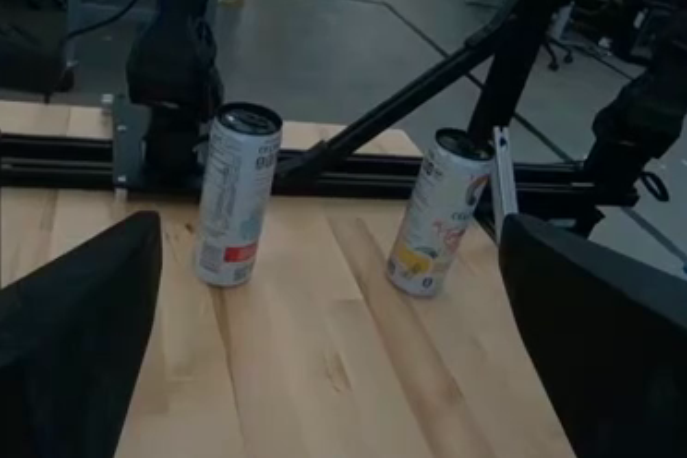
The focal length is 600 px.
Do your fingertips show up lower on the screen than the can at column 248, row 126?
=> Yes.
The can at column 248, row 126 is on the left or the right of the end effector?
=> Left.
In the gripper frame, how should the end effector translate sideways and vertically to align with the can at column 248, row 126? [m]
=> Left 0.046 meters; down 0.093 meters.
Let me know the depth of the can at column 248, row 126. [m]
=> 0.469 meters.
